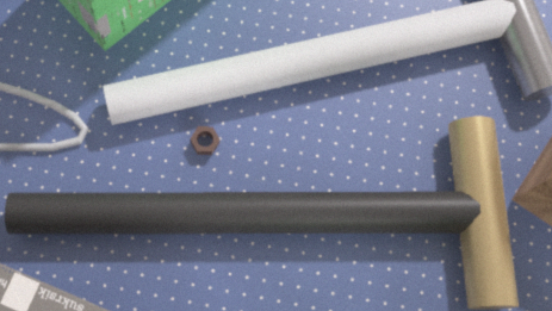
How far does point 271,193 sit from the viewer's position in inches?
17.36

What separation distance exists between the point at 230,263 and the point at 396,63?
169 millimetres

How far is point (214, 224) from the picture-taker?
0.43 meters

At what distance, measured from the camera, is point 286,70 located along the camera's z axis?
46.0 centimetres

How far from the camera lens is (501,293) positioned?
1.419ft

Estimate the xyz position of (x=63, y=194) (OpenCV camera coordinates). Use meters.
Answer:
(-0.124, 0.023, 0.427)

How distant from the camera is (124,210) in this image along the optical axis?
0.42 metres

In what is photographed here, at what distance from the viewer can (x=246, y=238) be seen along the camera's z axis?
1.485 ft

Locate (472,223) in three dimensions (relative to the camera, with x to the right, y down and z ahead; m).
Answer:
(0.112, 0.039, 0.446)

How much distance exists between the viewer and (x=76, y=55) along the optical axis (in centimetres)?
47.4

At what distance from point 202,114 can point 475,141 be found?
6.47 inches

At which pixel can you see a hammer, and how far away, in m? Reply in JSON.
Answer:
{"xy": [315, 213], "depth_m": 0.435}

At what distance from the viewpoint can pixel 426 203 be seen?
44.4 cm
